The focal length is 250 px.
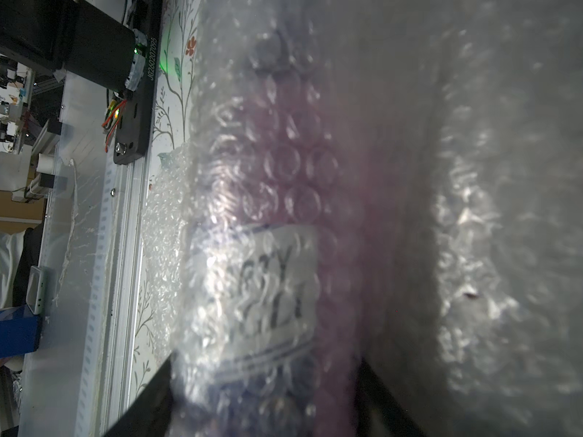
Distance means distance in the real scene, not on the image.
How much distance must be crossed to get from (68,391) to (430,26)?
484mm

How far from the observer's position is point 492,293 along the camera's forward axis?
7.6 cm

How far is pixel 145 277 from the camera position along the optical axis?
0.668 ft

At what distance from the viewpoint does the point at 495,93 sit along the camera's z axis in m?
0.079

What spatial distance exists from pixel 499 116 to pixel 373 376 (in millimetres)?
80

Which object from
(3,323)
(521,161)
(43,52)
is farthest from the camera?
(3,323)

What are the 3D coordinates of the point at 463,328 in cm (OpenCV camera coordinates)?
(5.1, 3.1, 8.1)

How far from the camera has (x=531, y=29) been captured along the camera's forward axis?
0.076 m

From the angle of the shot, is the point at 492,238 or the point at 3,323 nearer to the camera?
the point at 492,238

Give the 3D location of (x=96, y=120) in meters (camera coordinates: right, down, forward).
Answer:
(-0.306, -0.143, 0.353)

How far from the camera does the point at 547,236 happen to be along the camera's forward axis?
7.0 cm

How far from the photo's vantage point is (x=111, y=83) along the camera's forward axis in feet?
0.770

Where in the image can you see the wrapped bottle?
(288, 227)

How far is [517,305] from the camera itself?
0.239 feet

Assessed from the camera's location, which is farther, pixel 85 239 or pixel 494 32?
pixel 85 239

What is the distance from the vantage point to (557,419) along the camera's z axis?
6.8 cm
